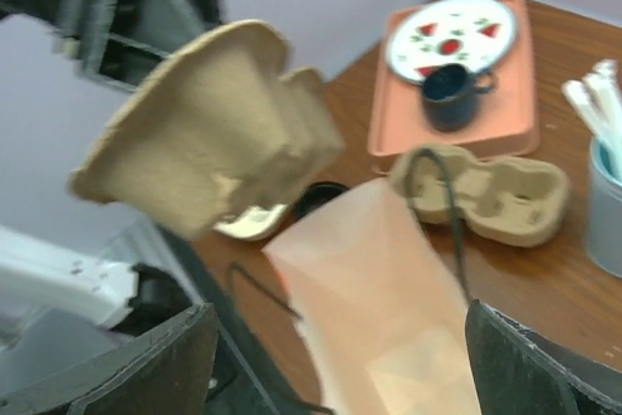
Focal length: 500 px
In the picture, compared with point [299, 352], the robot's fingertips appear higher.
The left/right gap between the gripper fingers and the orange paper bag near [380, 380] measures 43 millimetres right.
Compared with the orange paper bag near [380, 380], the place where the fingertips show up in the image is higher.
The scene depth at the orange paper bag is 575 millimetres.
